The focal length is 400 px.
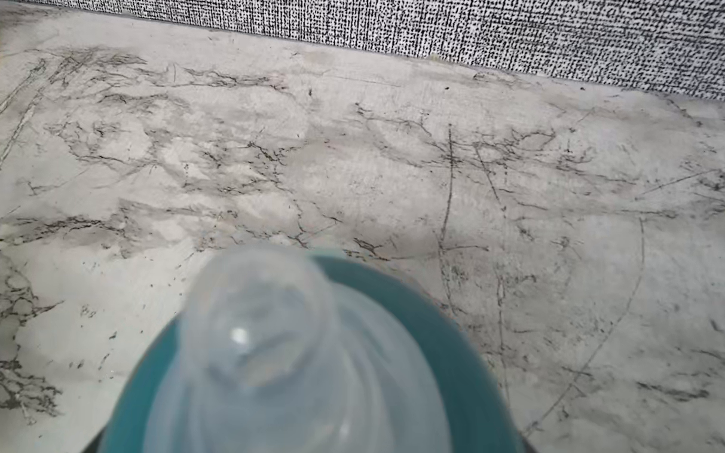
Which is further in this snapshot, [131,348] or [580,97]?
[580,97]

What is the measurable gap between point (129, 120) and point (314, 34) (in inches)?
7.15

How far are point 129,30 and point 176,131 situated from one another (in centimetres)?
16.6

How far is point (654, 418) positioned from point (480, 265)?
93 millimetres

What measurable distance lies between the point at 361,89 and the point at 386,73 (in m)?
0.027

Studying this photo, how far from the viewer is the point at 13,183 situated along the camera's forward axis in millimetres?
257

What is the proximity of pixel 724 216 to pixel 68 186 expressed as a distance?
424 mm

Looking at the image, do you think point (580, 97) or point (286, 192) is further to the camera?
point (580, 97)

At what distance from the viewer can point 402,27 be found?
34.6cm

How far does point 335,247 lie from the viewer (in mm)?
245

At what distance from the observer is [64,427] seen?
0.600ft

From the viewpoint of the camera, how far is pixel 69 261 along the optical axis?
22.7 cm

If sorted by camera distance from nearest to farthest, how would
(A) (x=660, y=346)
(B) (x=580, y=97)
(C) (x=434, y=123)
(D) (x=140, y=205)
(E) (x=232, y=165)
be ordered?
(A) (x=660, y=346)
(D) (x=140, y=205)
(E) (x=232, y=165)
(C) (x=434, y=123)
(B) (x=580, y=97)

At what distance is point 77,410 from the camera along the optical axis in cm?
18.7

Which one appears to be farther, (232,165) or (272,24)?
(272,24)

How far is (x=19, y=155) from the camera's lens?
10.67 inches

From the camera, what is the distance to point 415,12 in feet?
1.100

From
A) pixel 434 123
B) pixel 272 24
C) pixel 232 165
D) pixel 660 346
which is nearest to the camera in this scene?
pixel 660 346

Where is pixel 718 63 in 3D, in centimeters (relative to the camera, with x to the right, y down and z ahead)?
(25.1, -11.2, 31.5)

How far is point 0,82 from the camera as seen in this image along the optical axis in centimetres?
31.7

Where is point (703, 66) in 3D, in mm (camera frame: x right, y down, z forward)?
(244, -111, 319)

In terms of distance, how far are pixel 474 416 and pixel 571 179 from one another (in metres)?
0.246

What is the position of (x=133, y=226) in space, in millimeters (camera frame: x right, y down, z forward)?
(-149, 0, 244)
